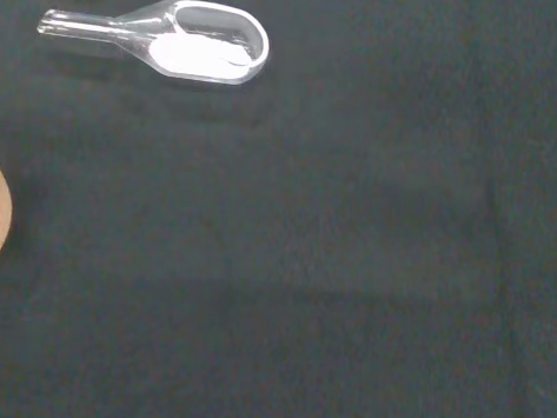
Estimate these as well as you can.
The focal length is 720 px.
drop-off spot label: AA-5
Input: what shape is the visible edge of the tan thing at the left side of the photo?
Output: its visible edge is curved, like part of a circle.
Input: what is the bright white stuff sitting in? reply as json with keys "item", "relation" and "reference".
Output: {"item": "white stuff", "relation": "in", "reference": "clear scoop-shaped funnel"}
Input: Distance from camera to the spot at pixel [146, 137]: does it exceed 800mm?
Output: nope
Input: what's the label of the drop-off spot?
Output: AA-5
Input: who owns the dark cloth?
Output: can't tell from the photo
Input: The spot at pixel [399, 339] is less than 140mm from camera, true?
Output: nope
